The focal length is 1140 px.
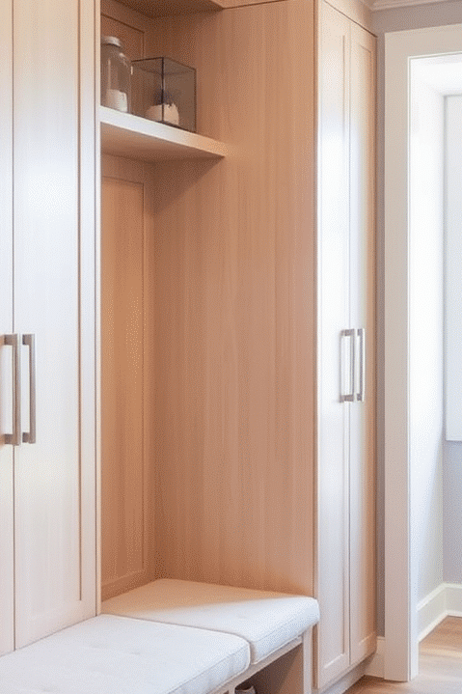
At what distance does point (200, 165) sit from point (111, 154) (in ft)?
1.13

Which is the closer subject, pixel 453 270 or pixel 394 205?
pixel 394 205

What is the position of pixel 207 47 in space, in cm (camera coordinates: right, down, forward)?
(-8, -99, 385)

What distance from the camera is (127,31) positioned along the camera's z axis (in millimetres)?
3807

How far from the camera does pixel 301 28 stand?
3.71 meters

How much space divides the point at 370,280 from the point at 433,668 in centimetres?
154

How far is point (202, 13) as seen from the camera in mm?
3857

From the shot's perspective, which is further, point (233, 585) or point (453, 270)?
point (453, 270)

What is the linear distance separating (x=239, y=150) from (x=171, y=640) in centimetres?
166

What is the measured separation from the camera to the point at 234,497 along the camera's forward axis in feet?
12.3

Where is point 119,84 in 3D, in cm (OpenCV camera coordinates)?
(-33, -76, 333)

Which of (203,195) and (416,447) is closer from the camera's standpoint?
(203,195)

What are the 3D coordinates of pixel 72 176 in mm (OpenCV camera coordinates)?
(-412, -443, 2966)

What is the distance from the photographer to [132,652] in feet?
9.18

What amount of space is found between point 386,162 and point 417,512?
4.93ft

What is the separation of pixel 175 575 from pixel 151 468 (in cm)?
37

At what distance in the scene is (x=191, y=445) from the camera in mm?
3813

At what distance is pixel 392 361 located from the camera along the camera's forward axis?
168 inches

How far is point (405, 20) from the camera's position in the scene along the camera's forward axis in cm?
425

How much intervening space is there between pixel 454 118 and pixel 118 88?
7.95ft

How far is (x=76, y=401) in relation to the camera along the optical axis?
299 centimetres
